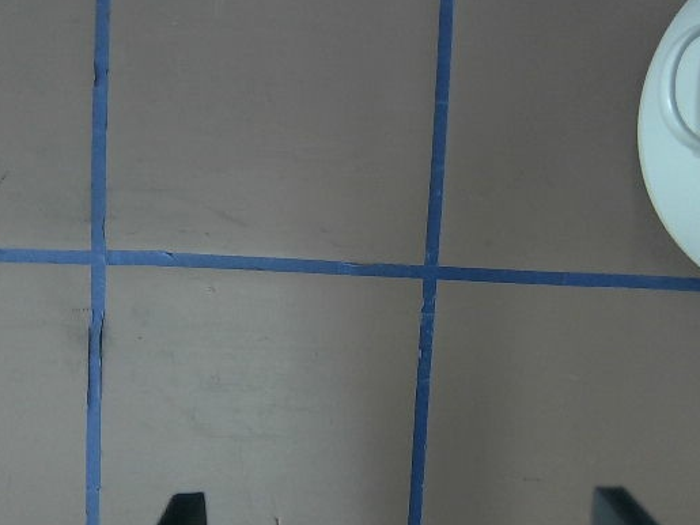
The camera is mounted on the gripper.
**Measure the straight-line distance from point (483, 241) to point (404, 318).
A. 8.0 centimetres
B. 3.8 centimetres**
A

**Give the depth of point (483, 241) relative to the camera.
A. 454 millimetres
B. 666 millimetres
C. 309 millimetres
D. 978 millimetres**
A

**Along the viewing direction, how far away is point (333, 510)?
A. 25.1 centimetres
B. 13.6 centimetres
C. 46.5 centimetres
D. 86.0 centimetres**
C

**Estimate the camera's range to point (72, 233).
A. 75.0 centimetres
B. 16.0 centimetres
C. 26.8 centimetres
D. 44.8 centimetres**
D

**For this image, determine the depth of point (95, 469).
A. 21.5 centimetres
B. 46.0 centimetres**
B

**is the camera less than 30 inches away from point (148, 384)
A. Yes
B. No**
A

